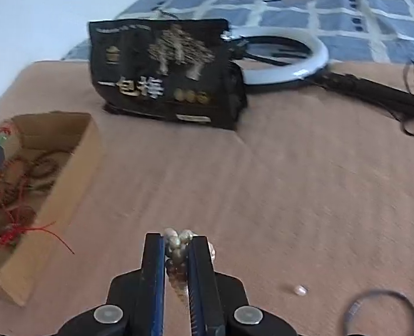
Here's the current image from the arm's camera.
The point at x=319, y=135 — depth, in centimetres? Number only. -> 46.1
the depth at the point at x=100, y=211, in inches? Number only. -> 16.3
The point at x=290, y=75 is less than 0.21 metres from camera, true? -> no
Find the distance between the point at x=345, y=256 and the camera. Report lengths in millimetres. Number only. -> 326
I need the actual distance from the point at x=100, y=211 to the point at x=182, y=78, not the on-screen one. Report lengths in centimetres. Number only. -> 20.9
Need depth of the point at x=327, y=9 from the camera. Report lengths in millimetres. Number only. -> 832
